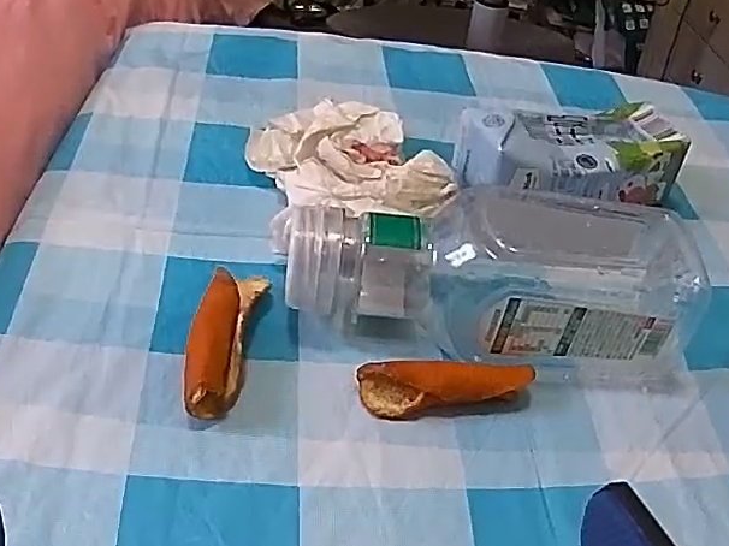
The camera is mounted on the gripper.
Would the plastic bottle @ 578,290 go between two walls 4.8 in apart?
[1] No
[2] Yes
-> [2]
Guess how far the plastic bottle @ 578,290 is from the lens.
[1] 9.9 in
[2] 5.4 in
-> [1]
